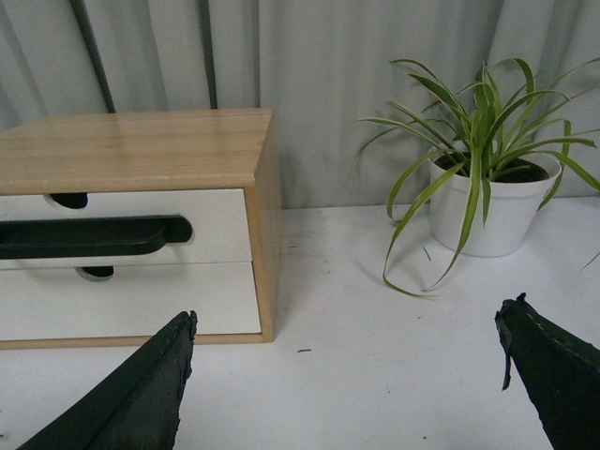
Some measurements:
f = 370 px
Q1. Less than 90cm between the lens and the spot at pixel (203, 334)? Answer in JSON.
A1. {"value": true}

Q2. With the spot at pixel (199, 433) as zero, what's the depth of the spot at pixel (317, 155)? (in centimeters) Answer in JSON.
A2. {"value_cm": 32.3}

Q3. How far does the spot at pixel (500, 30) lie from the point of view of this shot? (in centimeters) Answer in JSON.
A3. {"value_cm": 53.7}

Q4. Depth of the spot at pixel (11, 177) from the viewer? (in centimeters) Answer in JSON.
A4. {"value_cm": 34.1}

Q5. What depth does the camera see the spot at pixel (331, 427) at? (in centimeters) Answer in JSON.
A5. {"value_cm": 35.3}

